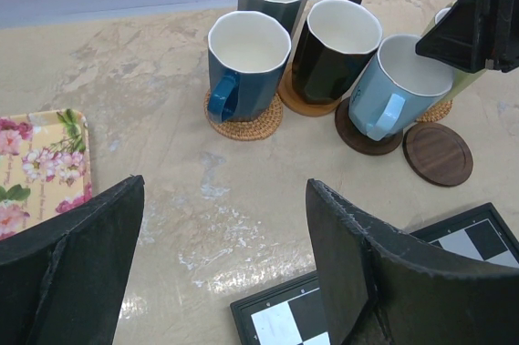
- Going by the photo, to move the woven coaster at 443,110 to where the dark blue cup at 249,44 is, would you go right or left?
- left
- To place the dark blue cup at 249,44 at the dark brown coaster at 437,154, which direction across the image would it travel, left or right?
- right
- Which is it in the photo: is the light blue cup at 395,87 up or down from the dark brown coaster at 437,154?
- up
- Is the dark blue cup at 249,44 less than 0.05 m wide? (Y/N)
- N
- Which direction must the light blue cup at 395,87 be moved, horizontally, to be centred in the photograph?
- left
